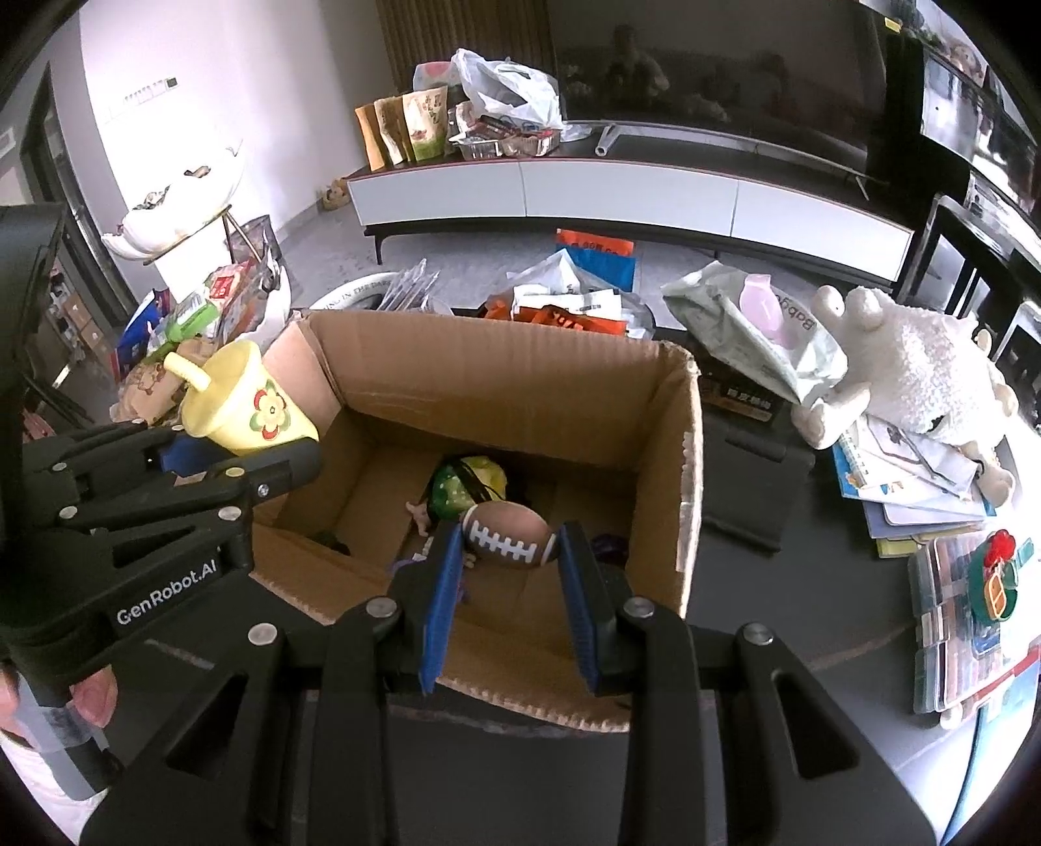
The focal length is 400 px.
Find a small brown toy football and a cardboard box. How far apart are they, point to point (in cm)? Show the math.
Small brown toy football: pixel (504, 533), depth: about 11.6 cm
Cardboard box: pixel (598, 418), depth: about 19.5 cm
Difference in the image plane: about 5.7 cm
Depth difference = 19.5 - 11.6 = 7.9 cm
Total distance = sqrt(difference in the image plane^2 + depth difference^2) = sqrt(5.7^2 + 7.9^2) = 9.7 cm
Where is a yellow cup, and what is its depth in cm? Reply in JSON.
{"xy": [236, 407], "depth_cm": 11.3}
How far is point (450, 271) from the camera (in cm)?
135.9
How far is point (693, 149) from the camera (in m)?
0.987
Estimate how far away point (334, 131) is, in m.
2.121
